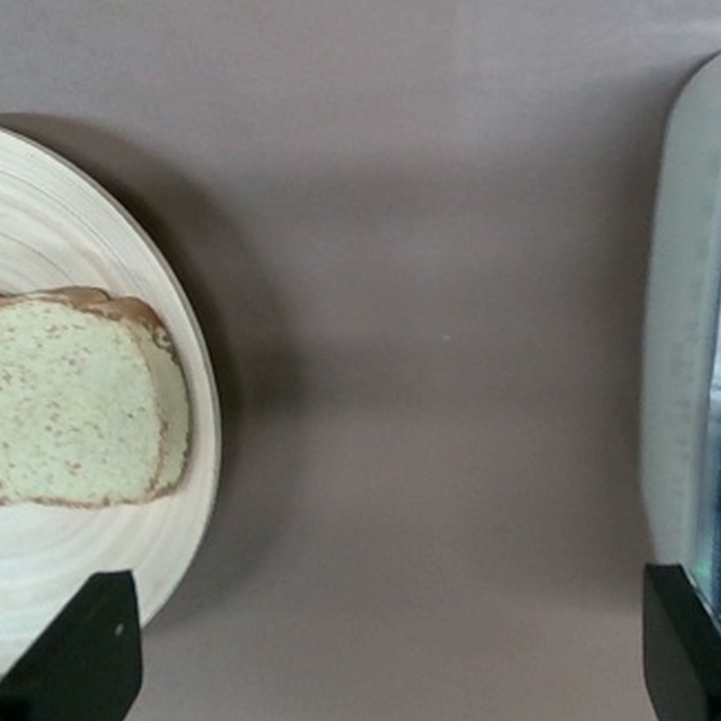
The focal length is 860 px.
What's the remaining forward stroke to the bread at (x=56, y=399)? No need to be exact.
Around 25 centimeters forward.
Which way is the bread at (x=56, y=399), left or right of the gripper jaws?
Going by the photo, left.
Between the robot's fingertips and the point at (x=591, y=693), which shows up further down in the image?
The point at (x=591, y=693) is further down in the image.
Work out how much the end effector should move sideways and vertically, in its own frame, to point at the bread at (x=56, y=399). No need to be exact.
Shift 18 centimeters left and 3 centimeters down.
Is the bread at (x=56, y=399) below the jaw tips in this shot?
No.
